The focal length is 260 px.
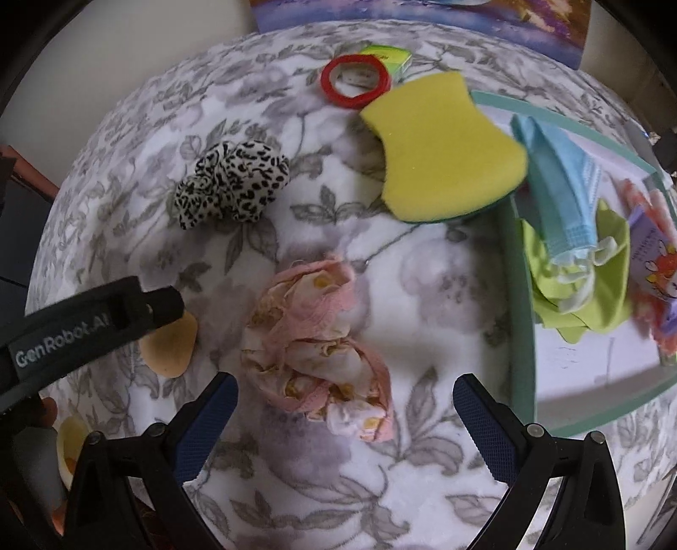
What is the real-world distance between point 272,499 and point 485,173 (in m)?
0.21

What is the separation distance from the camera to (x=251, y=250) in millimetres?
156

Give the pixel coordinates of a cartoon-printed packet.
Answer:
[654,258]

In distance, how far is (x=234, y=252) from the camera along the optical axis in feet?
0.52

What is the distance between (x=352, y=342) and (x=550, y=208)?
124mm

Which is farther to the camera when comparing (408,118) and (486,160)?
(408,118)

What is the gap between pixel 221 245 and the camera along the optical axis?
0.527 feet

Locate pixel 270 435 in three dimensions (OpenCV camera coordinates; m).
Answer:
(-0.042, 0.079, 0.130)

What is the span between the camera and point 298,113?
0.18m

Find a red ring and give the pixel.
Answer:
[356, 81]

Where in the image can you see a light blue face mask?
[559, 186]

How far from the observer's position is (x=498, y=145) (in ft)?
0.30

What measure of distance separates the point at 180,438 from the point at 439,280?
0.458 feet

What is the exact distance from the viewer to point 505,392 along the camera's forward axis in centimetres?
11.9

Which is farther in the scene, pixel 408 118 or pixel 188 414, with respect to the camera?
pixel 408 118

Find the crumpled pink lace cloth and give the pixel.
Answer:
(320,343)

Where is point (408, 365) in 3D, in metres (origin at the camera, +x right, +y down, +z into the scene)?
(0.034, 0.035, 0.130)

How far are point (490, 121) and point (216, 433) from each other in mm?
188

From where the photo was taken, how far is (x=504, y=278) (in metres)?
0.13

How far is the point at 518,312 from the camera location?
4.53 inches

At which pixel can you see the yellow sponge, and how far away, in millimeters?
[444,148], 107 millimeters

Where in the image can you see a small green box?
(387,55)

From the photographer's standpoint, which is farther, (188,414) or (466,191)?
(466,191)
